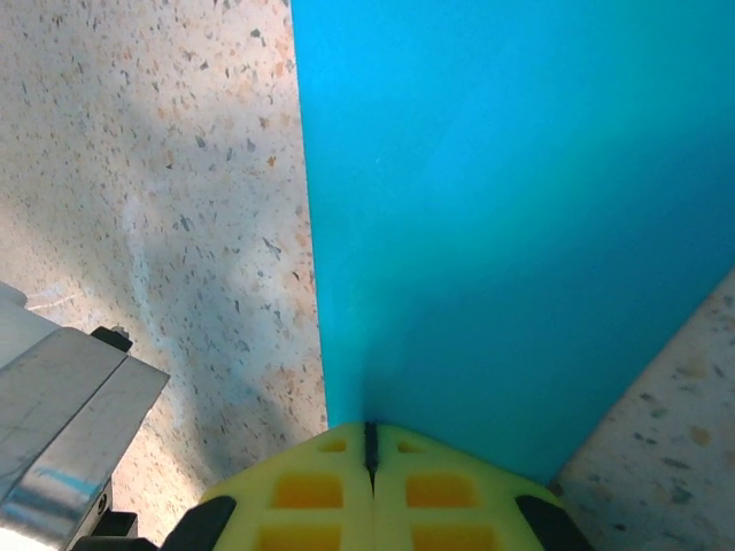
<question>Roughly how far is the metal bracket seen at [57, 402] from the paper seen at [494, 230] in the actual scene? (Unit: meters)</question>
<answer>0.072 m</answer>
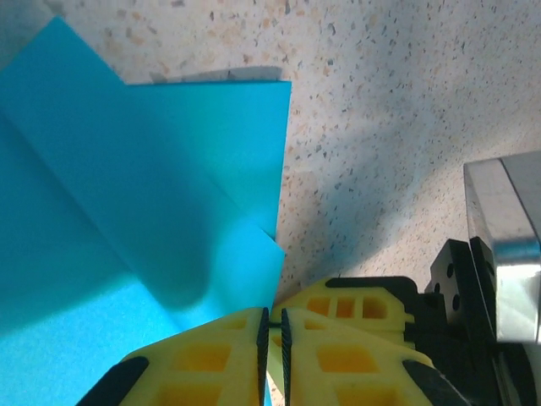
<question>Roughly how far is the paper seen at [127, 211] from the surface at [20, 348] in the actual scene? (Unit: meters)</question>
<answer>0.042 m</answer>
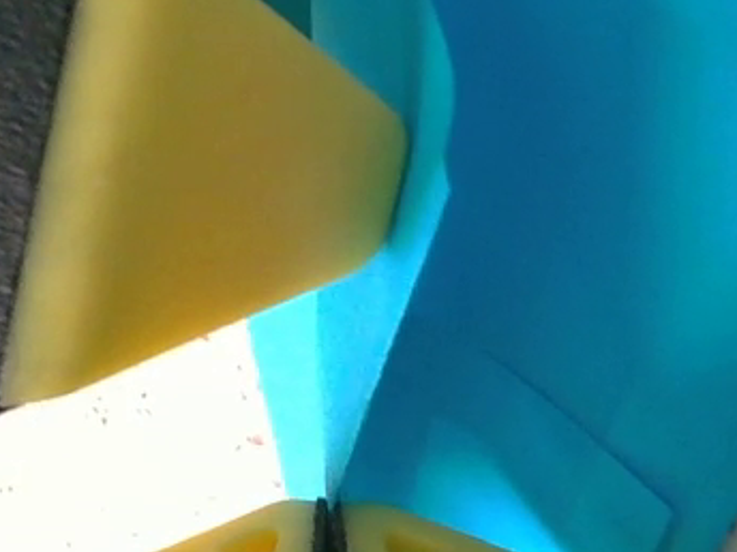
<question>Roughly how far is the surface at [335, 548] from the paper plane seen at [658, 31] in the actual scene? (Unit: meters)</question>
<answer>0.061 m</answer>
